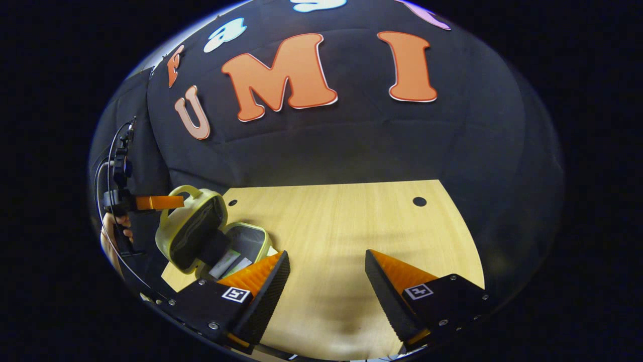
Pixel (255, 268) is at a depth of 4.4 inches.
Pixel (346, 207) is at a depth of 22.8 inches.
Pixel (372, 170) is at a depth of 24.4 inches.
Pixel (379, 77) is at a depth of 13.7 inches.
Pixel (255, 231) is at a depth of 18.8 inches.
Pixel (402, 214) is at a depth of 19.3 inches.
